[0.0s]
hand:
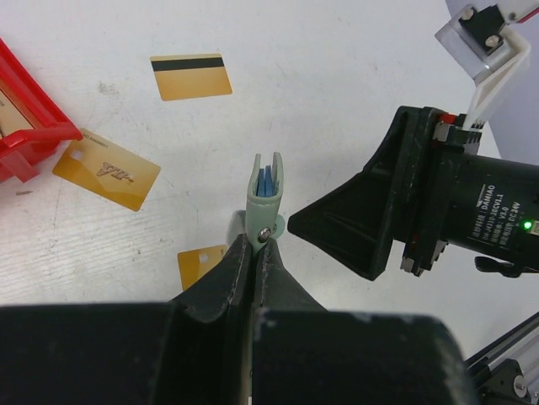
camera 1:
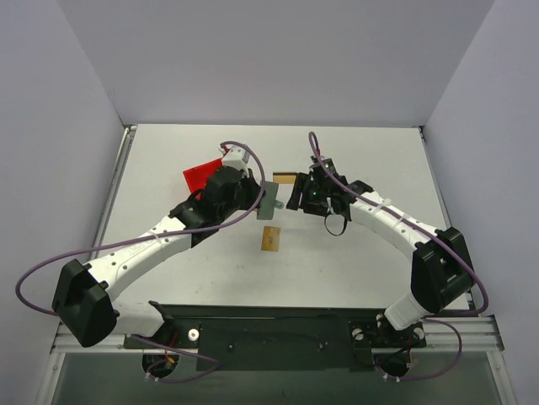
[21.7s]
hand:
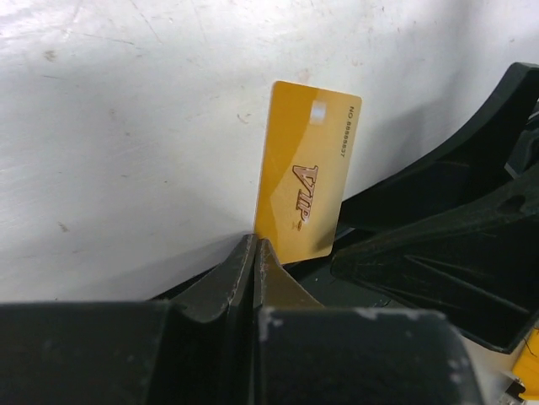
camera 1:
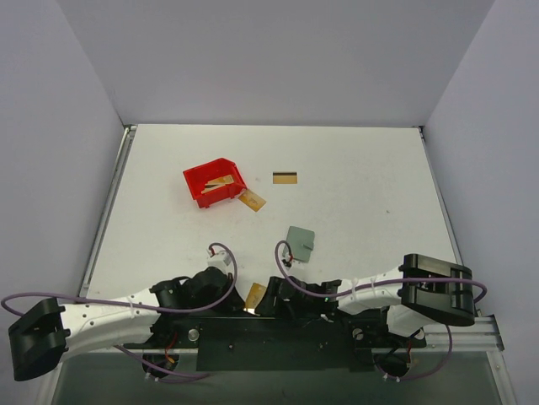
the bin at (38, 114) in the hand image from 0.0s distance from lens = 27.3 centimetres
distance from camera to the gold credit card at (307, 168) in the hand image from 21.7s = 15.7 centimetres
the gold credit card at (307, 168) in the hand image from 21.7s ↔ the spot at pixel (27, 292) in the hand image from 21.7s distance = 11.9 centimetres
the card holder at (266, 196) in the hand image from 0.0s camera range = 13.1 centimetres
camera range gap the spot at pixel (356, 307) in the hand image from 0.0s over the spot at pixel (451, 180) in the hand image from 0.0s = 23.4 centimetres
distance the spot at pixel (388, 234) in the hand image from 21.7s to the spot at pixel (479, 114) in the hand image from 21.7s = 8.7 centimetres
